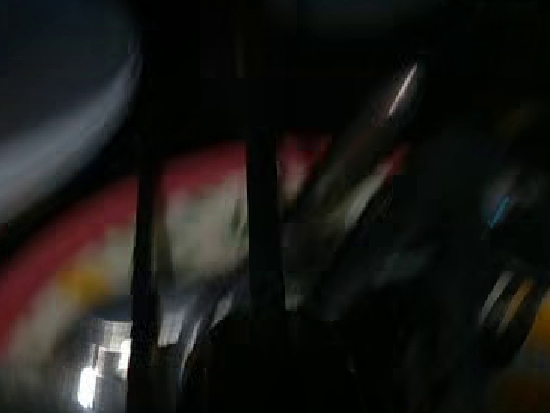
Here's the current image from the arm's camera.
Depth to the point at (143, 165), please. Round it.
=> Close to 9 inches.
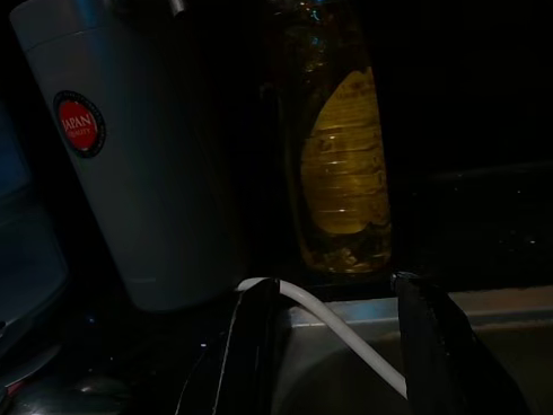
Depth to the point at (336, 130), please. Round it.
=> Close to 14 inches.
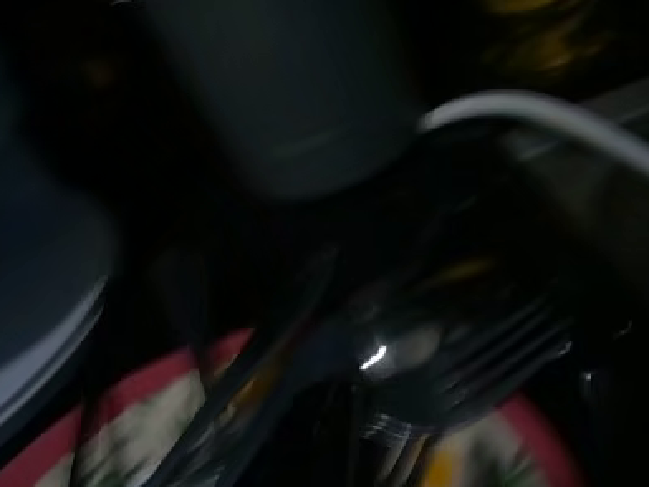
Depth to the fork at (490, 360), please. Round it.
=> Close to 8 inches.
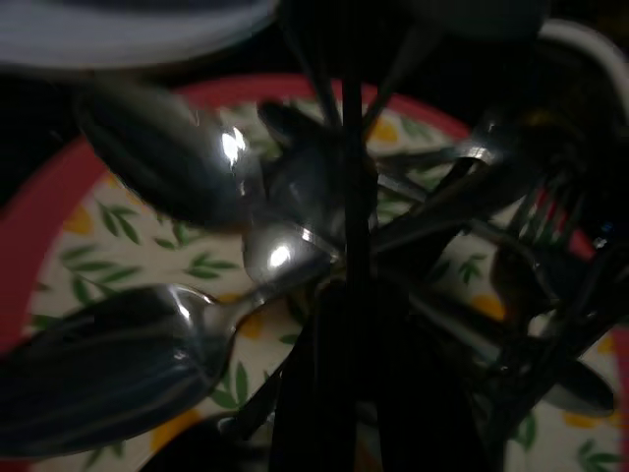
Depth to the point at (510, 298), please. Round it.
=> Close to 5 inches.
